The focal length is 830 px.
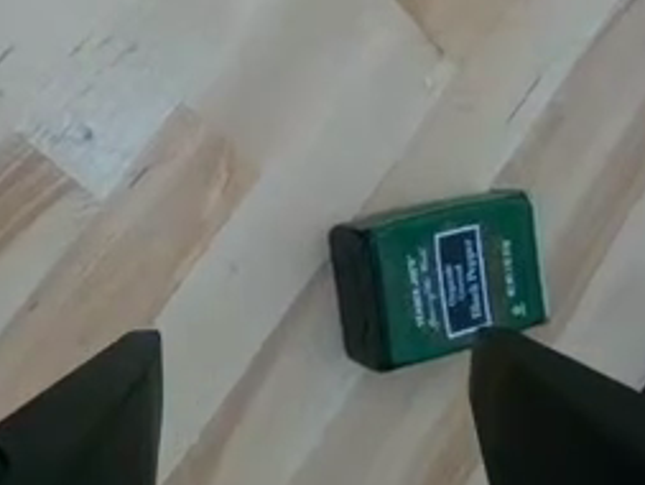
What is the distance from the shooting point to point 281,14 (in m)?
0.323

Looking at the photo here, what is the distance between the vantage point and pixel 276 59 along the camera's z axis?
1.064ft

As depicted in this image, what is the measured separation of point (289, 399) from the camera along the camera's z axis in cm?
34.2

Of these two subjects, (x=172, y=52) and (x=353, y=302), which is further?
(x=353, y=302)

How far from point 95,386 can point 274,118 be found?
0.250 metres

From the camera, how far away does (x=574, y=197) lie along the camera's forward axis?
15.70 inches

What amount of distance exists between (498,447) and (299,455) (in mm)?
257

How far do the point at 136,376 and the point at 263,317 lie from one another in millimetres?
245

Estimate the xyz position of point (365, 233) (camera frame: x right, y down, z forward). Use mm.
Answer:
(16, -4, 323)

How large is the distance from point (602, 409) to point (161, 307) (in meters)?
0.247

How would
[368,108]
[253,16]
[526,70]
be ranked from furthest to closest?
[526,70], [368,108], [253,16]

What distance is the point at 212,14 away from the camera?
0.310 m

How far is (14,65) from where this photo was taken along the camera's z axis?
0.279 metres

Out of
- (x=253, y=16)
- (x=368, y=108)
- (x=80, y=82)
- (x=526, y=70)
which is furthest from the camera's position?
(x=526, y=70)

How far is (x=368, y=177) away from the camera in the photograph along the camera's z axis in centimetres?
34.8

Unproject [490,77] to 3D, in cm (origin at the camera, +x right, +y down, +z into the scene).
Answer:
(7.3, -7.3, 37.1)

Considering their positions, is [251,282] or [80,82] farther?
[251,282]

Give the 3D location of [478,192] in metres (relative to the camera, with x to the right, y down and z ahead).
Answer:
(0.068, -0.022, 0.373)

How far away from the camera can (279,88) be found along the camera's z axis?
0.325 metres

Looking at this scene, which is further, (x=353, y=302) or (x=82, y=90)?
(x=353, y=302)

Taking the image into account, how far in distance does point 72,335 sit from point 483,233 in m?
0.166

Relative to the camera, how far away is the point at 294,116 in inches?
13.00

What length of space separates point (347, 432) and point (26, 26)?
0.208 meters
